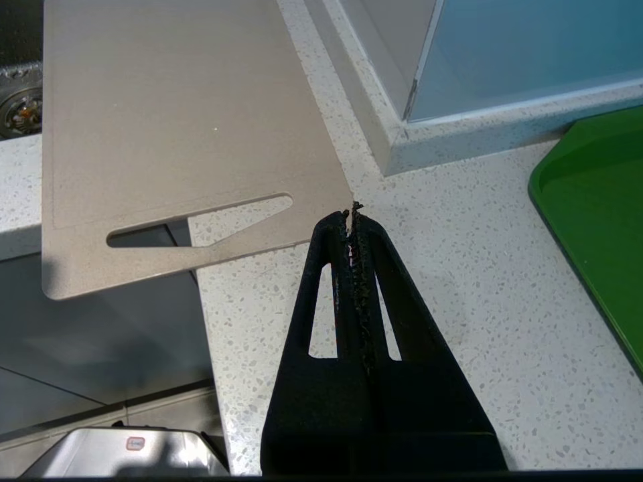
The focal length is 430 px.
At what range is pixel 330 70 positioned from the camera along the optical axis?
43.0 centimetres

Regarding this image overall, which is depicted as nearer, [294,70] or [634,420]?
[634,420]

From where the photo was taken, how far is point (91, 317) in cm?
54.9

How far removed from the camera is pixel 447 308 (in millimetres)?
326

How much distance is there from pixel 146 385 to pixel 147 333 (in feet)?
1.265

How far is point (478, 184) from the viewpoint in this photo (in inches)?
15.00

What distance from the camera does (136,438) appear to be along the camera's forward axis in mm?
873

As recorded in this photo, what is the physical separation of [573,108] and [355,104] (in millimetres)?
186

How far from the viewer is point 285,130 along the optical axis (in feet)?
1.295

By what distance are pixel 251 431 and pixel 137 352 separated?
1.773 feet

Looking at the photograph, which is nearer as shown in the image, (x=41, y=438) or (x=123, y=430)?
(x=123, y=430)

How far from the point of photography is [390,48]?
0.325 metres

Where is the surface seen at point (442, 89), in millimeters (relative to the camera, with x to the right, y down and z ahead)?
(89, -113, 324)

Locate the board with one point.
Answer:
[172,126]

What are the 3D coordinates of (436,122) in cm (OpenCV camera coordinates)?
(9.3, -9.6, 35.3)

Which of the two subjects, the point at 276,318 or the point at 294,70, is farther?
the point at 294,70

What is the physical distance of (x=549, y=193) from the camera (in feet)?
1.243

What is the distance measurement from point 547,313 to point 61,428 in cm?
123.8
